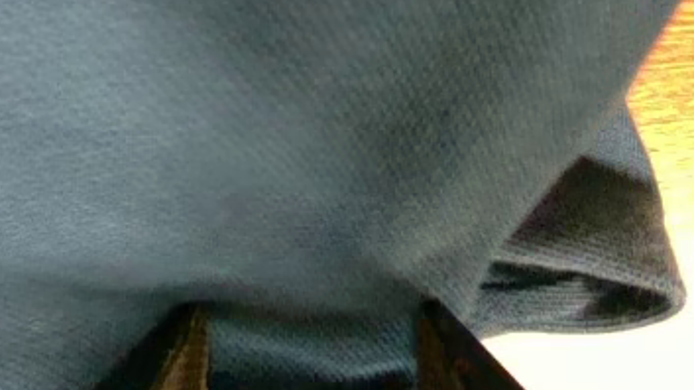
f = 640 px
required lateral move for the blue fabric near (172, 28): left
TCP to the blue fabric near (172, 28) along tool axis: 0.014 meters
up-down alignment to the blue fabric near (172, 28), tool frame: 0.043 meters up
